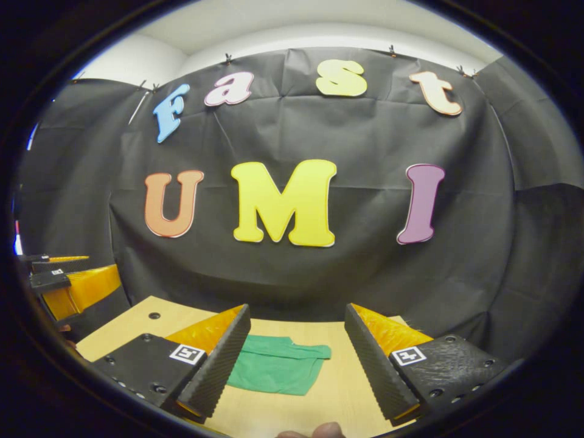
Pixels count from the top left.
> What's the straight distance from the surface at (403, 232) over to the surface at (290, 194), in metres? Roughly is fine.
0.40 metres or so.
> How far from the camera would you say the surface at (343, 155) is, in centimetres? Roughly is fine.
It's 59 centimetres away.
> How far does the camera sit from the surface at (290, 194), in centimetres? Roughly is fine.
The surface at (290, 194) sits about 63 centimetres away.
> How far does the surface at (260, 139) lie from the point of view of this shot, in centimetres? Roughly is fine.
That's 63 centimetres.
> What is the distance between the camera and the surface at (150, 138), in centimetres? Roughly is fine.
I'd estimate 70 centimetres.
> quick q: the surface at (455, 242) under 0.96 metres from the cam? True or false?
True.
